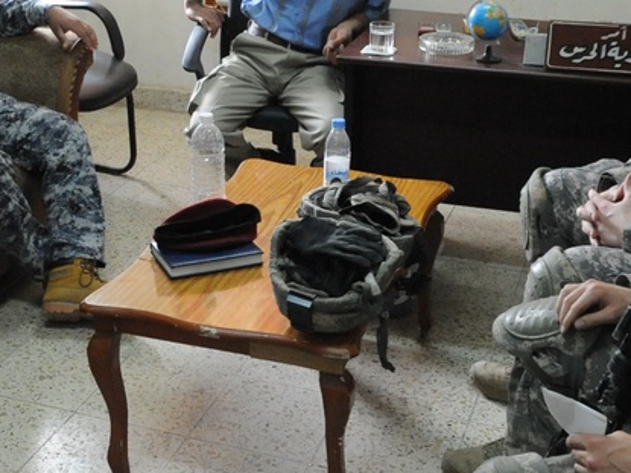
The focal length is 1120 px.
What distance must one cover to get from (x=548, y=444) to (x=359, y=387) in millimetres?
821

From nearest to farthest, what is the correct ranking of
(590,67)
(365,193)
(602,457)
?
(602,457) < (365,193) < (590,67)

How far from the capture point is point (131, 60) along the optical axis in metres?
5.05

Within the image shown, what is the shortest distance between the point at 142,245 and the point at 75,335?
0.58 m

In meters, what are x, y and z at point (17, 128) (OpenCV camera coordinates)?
(-0.89, -0.32, 3.26)

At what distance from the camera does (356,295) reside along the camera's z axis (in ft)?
7.13

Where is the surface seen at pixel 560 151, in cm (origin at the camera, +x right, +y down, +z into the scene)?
(70, -25, 331)

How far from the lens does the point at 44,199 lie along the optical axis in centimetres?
328

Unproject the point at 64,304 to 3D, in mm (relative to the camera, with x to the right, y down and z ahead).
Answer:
(-700, 191, 3092)

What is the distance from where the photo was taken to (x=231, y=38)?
13.4 feet

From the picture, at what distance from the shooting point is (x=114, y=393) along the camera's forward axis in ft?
7.86

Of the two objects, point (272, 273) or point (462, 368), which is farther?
point (462, 368)

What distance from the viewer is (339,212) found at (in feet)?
8.36

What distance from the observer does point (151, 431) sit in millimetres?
2654

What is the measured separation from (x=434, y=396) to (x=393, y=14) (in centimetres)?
162

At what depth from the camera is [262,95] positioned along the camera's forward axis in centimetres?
375

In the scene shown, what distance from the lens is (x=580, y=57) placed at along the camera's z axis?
3.17 m

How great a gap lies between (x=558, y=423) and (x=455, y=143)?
1549 mm

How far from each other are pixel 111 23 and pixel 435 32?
117 centimetres

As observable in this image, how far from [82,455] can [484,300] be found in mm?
1332

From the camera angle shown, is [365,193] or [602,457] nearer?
[602,457]

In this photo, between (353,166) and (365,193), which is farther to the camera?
(353,166)

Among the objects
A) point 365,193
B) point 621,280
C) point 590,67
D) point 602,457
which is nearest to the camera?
point 602,457
